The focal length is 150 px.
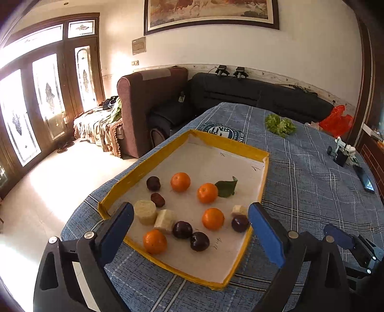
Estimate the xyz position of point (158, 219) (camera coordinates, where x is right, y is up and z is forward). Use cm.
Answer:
(-4.9, -8.5, 20.1)

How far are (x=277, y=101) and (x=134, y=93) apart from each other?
137.4 cm

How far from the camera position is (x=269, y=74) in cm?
129.5

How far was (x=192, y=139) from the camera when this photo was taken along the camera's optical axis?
1.346 feet

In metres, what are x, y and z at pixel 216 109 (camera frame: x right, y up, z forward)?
(0.112, 0.233, 0.636)

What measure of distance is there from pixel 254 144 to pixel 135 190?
347 millimetres

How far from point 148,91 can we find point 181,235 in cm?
136.4

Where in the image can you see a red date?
[157, 200]

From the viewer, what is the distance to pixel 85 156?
1650mm

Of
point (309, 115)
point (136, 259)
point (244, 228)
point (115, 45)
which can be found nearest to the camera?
point (136, 259)

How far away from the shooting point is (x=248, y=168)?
1.108 ft

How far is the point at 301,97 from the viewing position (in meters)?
1.115

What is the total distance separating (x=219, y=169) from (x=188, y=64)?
1.858 metres

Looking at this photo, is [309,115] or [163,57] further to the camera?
[163,57]

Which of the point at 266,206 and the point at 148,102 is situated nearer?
the point at 266,206

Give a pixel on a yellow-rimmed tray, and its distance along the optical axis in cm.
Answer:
[222, 143], 37.6 cm

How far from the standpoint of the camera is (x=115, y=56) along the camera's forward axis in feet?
6.552

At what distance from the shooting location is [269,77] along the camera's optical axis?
51.73 inches

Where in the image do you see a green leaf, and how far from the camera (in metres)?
[226,189], 0.268 metres

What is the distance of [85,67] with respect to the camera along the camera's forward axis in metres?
1.905
